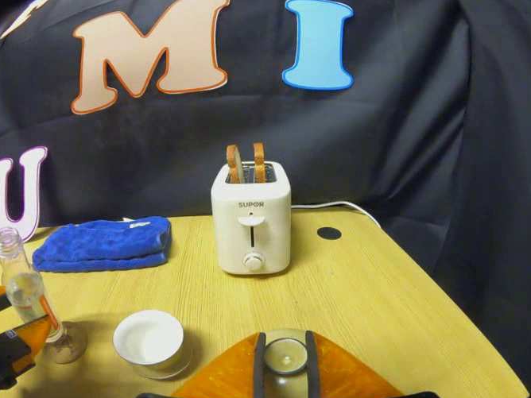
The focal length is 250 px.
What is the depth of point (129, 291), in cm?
37.2
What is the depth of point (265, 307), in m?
0.367
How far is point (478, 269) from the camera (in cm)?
56.6
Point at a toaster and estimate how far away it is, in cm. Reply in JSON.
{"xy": [251, 204], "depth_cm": 36.4}
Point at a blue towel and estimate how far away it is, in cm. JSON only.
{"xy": [96, 246], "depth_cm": 43.4}
